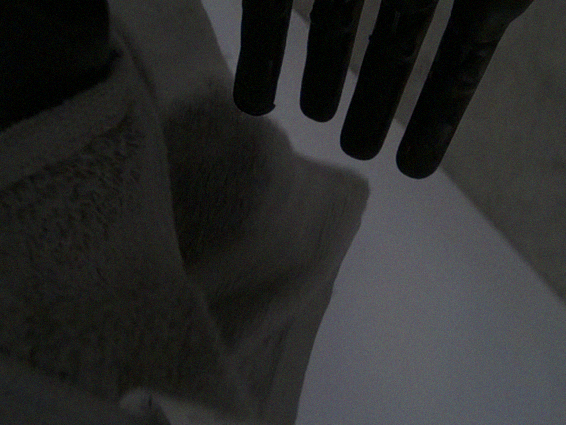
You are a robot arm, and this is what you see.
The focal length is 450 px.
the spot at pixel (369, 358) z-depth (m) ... 0.276
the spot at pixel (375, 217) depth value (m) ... 0.408
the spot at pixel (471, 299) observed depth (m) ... 0.413
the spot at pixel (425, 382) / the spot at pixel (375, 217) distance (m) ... 0.155
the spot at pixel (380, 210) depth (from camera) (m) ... 0.425
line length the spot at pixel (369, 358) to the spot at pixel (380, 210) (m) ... 0.178
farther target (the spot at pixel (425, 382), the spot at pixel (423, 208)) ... spot at pixel (423, 208)
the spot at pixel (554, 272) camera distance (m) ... 0.593
